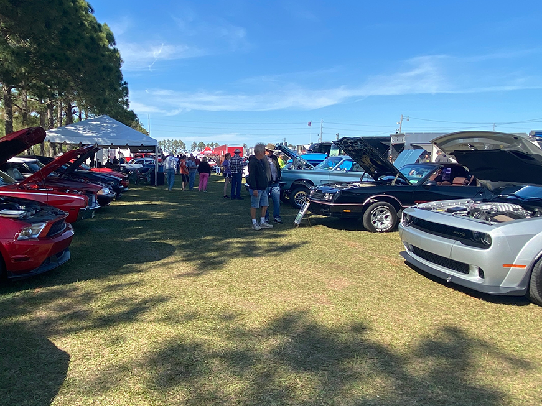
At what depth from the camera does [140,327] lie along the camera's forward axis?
3.38 metres

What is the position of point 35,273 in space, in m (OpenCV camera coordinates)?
(-2.41, 0.73, 3.94)

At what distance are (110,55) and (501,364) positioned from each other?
23.9 metres

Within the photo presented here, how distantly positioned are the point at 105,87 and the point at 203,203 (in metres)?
10.4

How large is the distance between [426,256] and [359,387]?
2434mm

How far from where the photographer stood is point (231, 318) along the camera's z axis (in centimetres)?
367

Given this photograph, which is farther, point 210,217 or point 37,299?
point 210,217

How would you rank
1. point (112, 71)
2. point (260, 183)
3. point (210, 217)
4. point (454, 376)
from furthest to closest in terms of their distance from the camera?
point (112, 71) → point (210, 217) → point (260, 183) → point (454, 376)

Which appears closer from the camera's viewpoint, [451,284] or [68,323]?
[68,323]

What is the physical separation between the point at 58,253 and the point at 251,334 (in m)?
2.48

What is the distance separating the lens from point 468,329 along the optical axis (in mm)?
3757

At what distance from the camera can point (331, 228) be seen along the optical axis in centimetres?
828

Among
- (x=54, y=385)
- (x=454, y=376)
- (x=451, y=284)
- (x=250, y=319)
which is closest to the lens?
(x=54, y=385)

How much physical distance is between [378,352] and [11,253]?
346 centimetres

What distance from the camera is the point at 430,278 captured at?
511 cm

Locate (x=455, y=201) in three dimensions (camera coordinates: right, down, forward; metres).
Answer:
(2.30, -0.02, 5.60)

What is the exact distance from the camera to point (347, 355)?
316cm

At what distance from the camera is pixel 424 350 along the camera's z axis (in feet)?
10.9

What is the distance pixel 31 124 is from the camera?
25044mm

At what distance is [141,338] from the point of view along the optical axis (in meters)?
3.18

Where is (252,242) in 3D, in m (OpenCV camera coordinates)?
(-0.34, 0.66, 6.81)

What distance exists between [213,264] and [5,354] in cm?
286

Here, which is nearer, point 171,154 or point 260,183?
point 260,183
